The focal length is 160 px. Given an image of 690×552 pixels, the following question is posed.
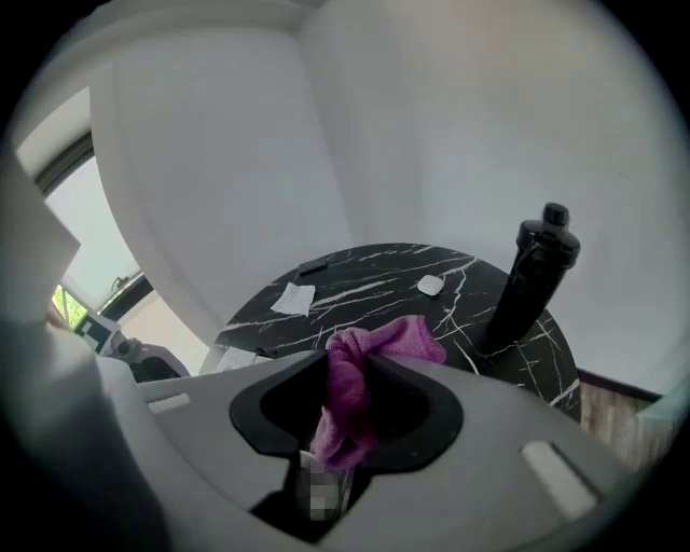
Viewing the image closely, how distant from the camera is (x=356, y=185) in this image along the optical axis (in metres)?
0.837

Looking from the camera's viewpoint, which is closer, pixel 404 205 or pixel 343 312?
pixel 343 312

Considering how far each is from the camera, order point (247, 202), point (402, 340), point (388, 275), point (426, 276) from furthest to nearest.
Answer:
point (247, 202) → point (388, 275) → point (426, 276) → point (402, 340)

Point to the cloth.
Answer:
[357, 400]

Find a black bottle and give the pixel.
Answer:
(532,281)

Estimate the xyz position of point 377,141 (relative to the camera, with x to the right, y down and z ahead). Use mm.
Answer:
(146, -587, 609)

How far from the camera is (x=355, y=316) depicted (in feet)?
1.109

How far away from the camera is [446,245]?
65.4 centimetres

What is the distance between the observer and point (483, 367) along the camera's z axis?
182mm

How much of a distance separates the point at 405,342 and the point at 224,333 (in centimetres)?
48.5

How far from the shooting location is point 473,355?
0.203 m

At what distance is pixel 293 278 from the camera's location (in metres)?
0.529

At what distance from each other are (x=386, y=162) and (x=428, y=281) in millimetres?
604

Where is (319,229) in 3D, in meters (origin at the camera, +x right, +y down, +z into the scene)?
(-0.150, -0.249, 0.918)

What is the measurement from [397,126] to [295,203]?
0.587 metres

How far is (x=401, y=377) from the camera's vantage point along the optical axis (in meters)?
0.070

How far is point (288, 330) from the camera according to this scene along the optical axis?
1.133 ft

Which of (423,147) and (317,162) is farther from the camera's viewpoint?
(317,162)

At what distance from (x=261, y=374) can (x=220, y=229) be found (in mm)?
718
